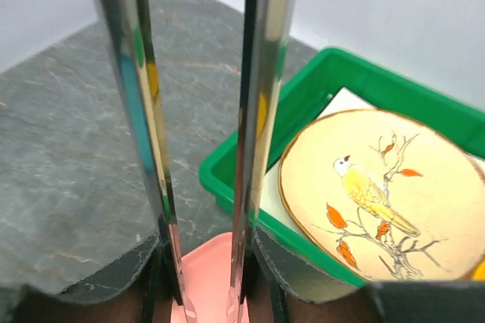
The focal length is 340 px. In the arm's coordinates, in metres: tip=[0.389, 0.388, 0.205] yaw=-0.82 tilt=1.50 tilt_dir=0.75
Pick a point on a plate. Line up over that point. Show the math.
Plate: at (369, 194)
Spot straight below the gripper: (213, 321)
Offset right in the picture ≈ 0.155 m
Offset up in the picture ≈ 0.111 m
Picture right, in the arm's axes = (cos(yaw), sin(yaw)) = (cos(-0.82), sin(-0.82)) = (0.682, -0.731)
Picture up, in the arm's axes = (-sin(yaw), cos(yaw)) = (0.731, 0.682)
Move = offset right · picture right + offset up · picture up = 0.155 · (0.682, -0.731) + 0.111 · (0.731, 0.682) = (0.187, -0.038) m
Goal = tip + move = (0.389, 0.388) + (0.187, -0.038) = (0.576, 0.350) m
Distance to move = √(0.187² + (-0.038)²) = 0.191 m
Lined up already (within 0.02 m)? 0.191 ≥ 0.02, so no
